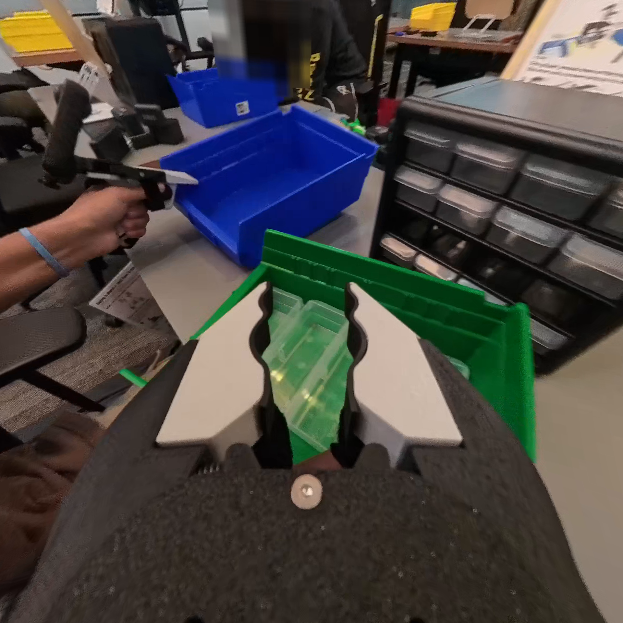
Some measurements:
The estimated depth of the spot at 442,211 from the camera is twelve inches.
Between the spot at 57,19 and the spot at 248,442, the one more in the foreground is the spot at 248,442.
The spot at 458,193 lies at roughly eleven inches from the camera.
The spot at 269,164 has a depth from the camera of twenty-one inches.
The distance between the lens and the spot at 576,347 is ten inches.
The distance between the lens and the spot at 617,434 is ten inches.
